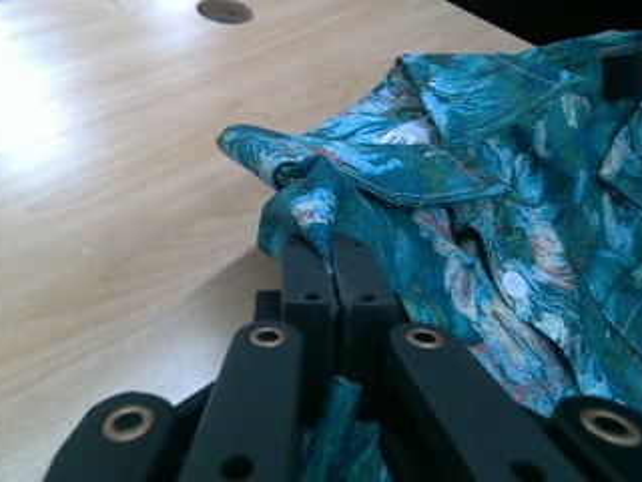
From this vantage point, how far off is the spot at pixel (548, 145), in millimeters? The estimated depth of the spot at pixel (548, 145) from the camera is 225 millimeters.
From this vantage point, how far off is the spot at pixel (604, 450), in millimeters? The estimated depth of the spot at pixel (604, 450) from the camera is 55 millimeters.
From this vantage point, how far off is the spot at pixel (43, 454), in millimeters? The estimated depth of the spot at pixel (43, 454) from the camera is 136 millimeters.
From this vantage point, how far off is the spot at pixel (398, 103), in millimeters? The estimated depth of the spot at pixel (398, 103) from the camera is 211 millimeters.
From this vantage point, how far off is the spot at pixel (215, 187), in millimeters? The estimated depth of the spot at pixel (215, 187) from the camera is 232 millimeters.
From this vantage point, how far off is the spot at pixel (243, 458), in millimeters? The estimated depth of the spot at pixel (243, 458) from the camera is 49 millimeters.
